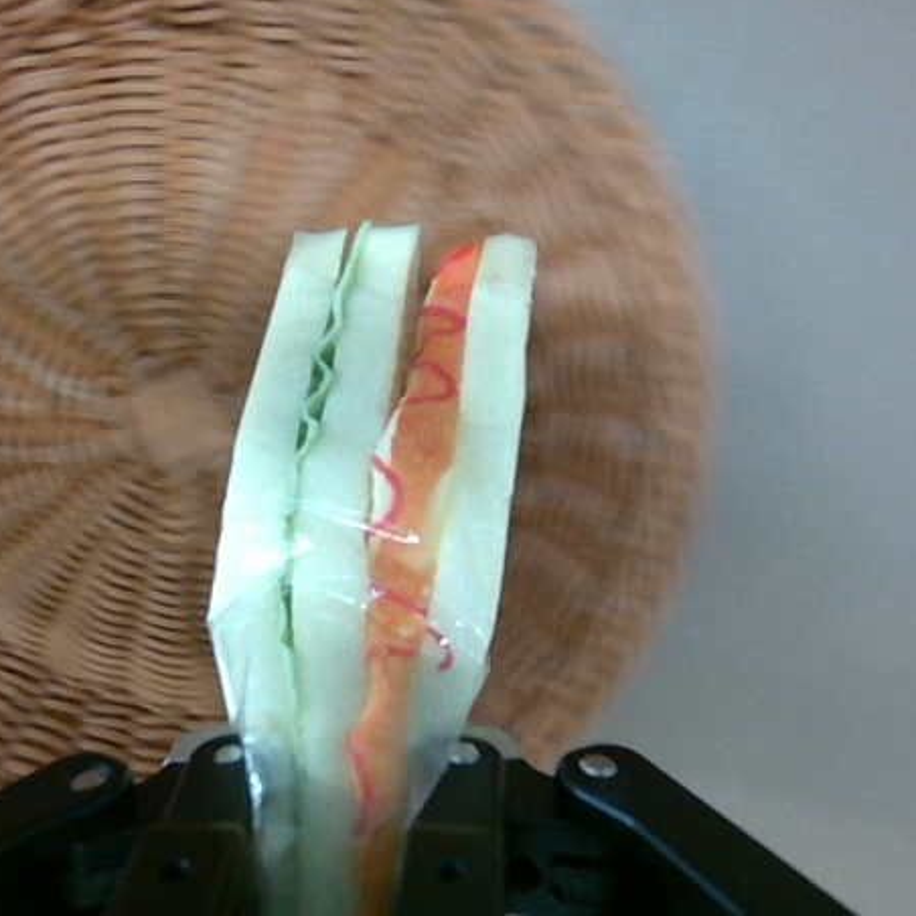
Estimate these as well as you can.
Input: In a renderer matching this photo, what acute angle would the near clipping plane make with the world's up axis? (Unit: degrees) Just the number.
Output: 73
